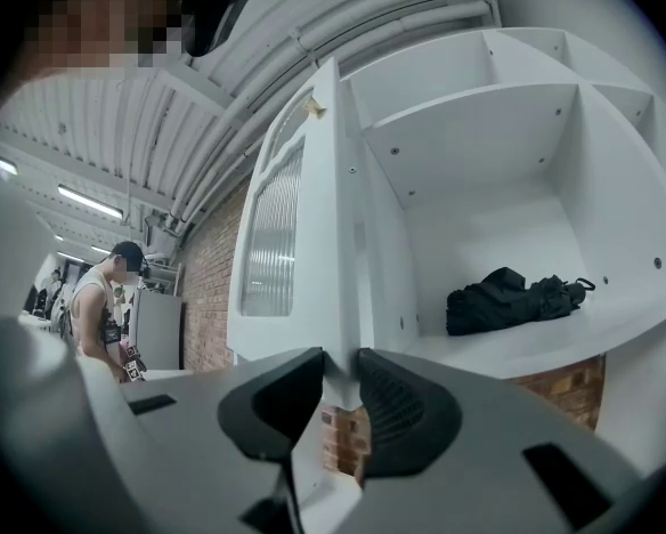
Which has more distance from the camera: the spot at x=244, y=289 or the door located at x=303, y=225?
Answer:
the spot at x=244, y=289
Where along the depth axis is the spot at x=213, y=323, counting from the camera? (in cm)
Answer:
110 cm
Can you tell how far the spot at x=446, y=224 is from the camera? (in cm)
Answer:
34 cm
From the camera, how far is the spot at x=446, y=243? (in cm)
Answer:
33 cm
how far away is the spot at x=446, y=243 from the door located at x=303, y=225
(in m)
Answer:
0.33 m
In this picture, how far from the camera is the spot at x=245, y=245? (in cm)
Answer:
31 cm
